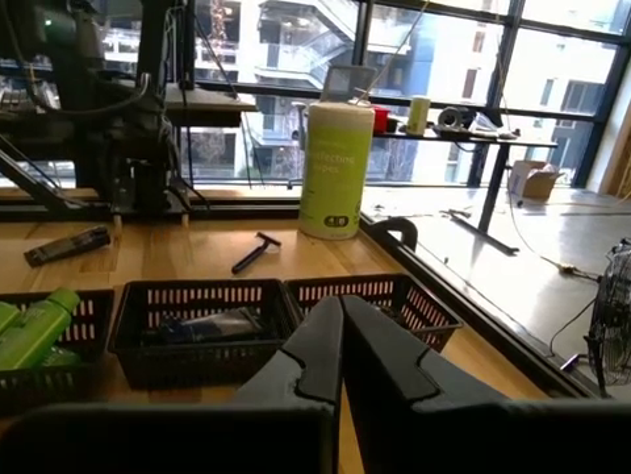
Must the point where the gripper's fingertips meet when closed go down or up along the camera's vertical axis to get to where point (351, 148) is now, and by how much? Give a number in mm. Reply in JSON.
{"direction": "up", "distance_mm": 154}

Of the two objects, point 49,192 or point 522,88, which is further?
point 522,88

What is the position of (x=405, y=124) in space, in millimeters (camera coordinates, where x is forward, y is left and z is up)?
(2588, -542, 677)

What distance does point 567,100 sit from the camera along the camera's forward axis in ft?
14.411

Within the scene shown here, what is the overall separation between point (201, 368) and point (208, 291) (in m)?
0.099

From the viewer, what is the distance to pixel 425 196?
397.2cm

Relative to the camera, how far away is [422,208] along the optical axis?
12.041 ft

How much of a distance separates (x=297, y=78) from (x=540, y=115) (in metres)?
2.575

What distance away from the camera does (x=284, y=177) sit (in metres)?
3.649

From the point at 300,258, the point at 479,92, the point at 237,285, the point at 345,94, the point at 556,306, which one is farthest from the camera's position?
the point at 479,92

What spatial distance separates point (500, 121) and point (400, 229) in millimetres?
2939

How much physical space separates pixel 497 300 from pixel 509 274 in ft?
1.380

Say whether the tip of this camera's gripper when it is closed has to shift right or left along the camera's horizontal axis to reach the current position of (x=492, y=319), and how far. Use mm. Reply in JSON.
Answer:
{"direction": "right", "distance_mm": 195}

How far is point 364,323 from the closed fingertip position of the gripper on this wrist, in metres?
0.022

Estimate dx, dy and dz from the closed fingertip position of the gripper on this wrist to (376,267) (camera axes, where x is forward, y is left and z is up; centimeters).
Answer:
(52.1, -8.2, -2.7)

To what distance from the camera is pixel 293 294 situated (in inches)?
17.76

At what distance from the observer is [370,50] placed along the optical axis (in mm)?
3595

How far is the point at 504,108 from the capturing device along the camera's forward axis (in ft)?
13.755

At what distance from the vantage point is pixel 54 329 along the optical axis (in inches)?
13.29

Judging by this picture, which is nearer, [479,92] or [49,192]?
[49,192]

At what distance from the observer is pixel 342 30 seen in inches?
136.53

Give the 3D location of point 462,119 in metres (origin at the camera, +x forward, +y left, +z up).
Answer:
(2.876, -0.980, 0.787)

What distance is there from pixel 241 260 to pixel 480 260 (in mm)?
2549

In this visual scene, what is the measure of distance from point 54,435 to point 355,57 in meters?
3.865

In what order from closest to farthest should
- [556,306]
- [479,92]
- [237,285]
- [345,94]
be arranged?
[237,285] → [556,306] → [345,94] → [479,92]

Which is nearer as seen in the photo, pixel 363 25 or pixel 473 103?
pixel 363 25

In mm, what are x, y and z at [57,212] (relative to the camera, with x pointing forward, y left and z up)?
(653, 403, 38)
